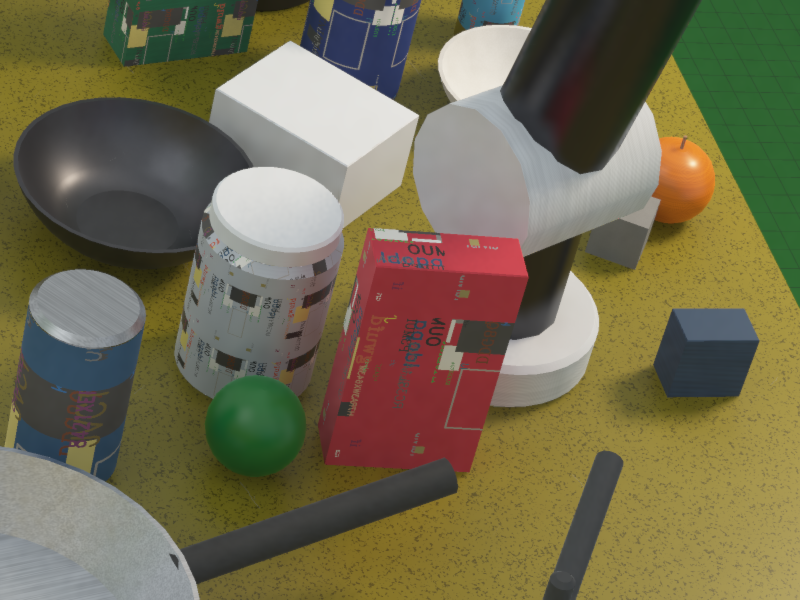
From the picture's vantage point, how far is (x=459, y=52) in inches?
84.06

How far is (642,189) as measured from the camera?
6.069 feet

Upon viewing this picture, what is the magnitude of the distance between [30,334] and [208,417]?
13.5 centimetres

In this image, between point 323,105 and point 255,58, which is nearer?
point 323,105

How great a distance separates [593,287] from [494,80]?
0.711ft

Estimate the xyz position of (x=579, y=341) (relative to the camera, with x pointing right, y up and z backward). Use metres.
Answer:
(0.113, -0.026, -1.904)

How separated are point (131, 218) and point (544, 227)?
0.303 metres

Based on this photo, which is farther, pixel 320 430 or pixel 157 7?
pixel 157 7

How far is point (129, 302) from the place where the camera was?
1709 mm

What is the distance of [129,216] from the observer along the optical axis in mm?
1957

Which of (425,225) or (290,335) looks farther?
(425,225)

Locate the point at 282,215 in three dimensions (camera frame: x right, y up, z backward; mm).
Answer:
(-69, 50, -1787)

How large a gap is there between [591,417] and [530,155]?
0.205 meters

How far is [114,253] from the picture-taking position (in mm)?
1871

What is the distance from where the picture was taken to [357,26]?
2047 millimetres

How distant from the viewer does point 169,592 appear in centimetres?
166.9

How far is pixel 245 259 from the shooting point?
1773mm
